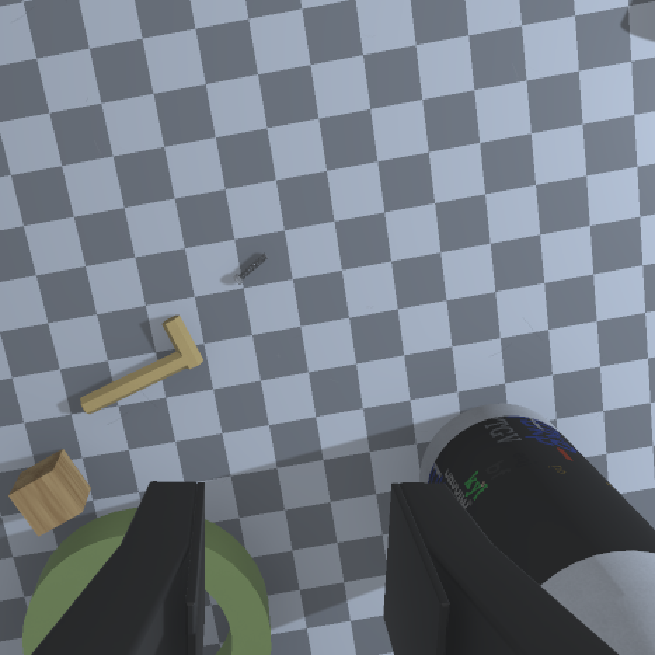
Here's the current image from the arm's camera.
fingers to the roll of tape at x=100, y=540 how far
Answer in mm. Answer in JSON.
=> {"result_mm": 250}
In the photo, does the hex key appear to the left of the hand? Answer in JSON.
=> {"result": true}
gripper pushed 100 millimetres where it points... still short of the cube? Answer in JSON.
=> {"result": true}
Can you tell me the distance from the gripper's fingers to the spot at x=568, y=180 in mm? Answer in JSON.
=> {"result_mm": 270}
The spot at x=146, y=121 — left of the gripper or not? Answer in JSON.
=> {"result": true}
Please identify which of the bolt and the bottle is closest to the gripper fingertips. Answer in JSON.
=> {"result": "bottle"}
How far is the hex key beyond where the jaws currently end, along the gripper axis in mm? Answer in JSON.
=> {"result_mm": 227}
